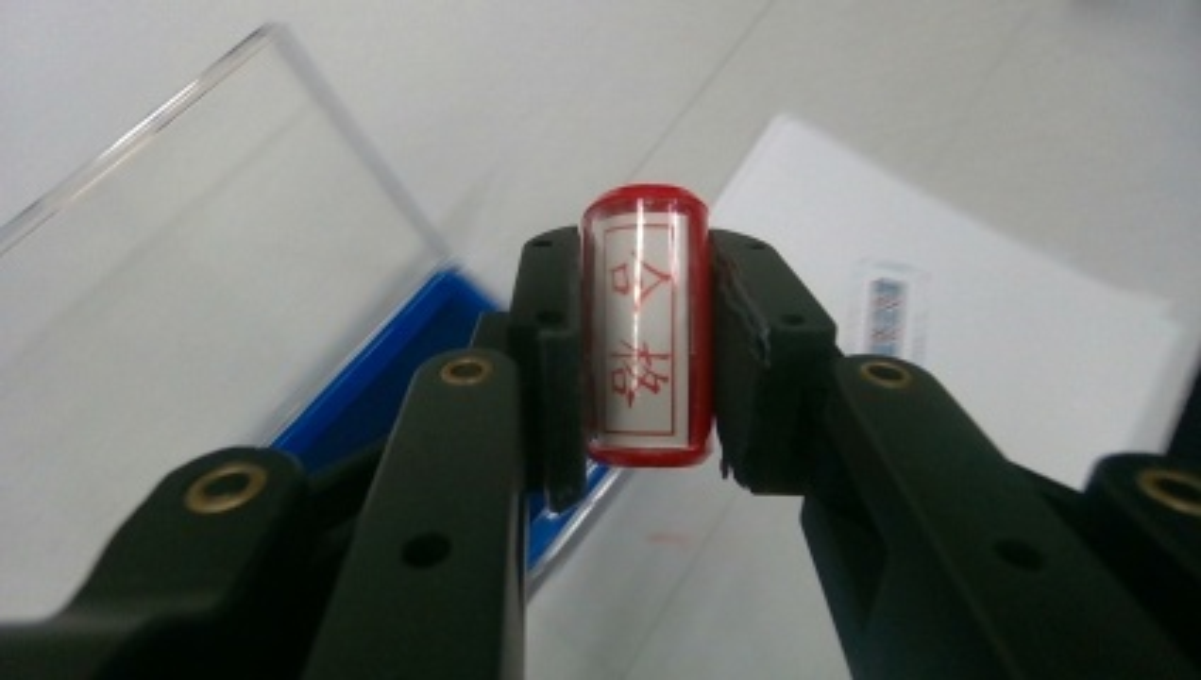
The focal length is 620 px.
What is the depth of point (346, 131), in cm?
23.4
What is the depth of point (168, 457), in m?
0.19
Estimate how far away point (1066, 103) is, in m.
0.25
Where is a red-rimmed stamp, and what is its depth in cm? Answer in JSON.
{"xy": [647, 338], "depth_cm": 10.1}
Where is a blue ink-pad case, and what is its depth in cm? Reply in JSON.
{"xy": [375, 386], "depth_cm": 18.9}
